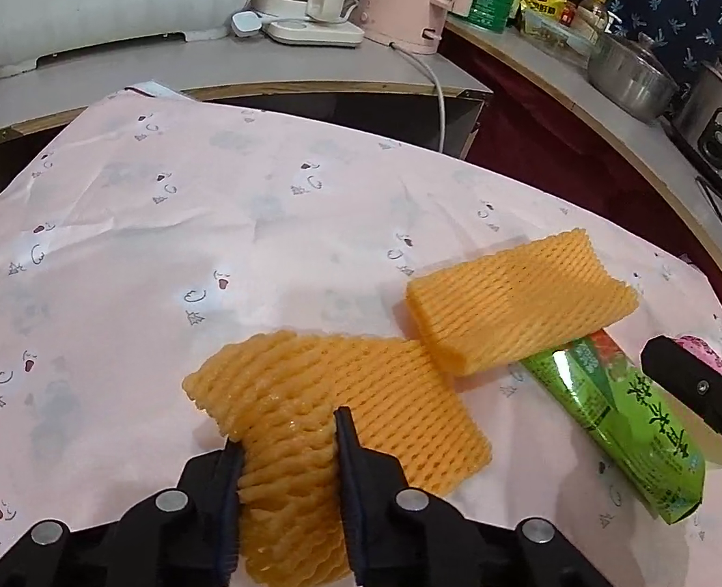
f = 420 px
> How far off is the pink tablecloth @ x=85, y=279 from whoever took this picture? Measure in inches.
7.0 in.
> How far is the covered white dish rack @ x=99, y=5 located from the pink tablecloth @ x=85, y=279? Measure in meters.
0.387 m.
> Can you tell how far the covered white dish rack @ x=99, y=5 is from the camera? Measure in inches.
12.8 in.
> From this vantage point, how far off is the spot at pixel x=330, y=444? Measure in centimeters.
10.6 cm.
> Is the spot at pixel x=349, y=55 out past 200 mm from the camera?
Yes.
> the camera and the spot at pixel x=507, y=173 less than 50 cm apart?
No.
